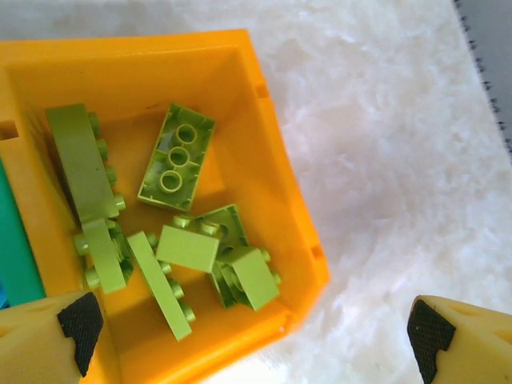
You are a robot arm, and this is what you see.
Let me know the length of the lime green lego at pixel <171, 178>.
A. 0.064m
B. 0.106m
A

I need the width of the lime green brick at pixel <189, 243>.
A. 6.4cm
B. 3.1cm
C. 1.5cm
B

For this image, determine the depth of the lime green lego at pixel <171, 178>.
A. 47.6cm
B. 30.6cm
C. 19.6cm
C

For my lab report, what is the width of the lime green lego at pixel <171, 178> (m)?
0.030m

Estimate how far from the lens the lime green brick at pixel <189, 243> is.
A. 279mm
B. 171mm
B

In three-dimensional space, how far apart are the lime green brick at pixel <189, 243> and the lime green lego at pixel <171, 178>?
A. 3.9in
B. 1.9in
B

